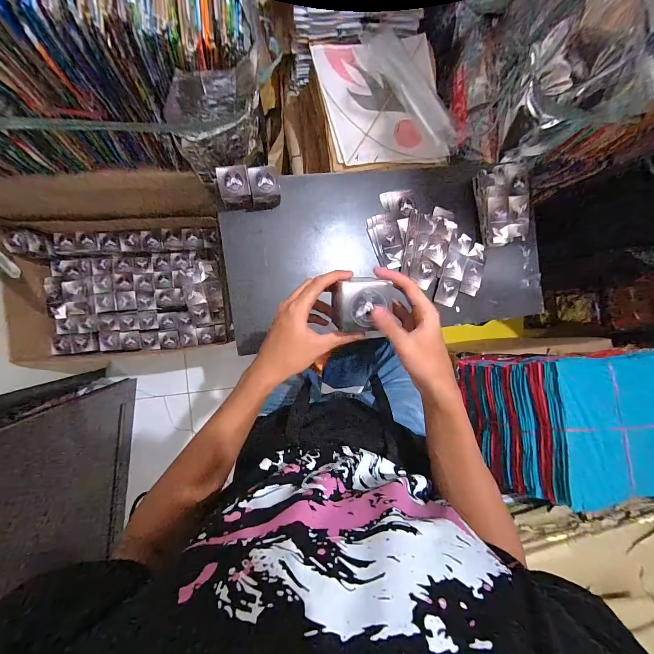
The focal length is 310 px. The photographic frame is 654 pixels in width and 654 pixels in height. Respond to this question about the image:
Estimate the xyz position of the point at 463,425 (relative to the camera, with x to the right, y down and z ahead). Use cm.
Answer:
(16.0, 11.5, 36.2)

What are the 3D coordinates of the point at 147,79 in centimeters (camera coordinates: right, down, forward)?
(-25.1, -34.7, 43.6)

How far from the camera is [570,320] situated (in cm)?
138.1

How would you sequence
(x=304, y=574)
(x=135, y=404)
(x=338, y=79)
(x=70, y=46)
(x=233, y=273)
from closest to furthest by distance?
1. (x=304, y=574)
2. (x=70, y=46)
3. (x=233, y=273)
4. (x=338, y=79)
5. (x=135, y=404)

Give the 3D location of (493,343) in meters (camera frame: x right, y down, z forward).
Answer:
(0.870, 0.087, 1.620)

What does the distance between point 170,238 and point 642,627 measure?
162.0cm

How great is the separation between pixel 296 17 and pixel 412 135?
0.44 m

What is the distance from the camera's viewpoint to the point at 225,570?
7.86 inches

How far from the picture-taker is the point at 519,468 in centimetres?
87.9

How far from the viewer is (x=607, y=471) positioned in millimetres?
777

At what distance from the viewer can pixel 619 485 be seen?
2.589ft

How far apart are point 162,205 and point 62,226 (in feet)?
0.95

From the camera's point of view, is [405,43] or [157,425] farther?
[157,425]

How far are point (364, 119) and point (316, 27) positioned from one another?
0.958 ft

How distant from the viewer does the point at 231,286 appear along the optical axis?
69.6 cm

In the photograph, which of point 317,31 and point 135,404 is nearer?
point 317,31

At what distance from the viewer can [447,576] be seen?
0.20m

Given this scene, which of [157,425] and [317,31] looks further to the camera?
[157,425]

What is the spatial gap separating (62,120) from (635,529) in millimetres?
1508

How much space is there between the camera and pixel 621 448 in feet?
2.57

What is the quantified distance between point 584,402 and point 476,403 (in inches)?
12.45

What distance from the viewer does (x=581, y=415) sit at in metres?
0.78

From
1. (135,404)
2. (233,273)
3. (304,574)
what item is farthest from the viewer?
(135,404)
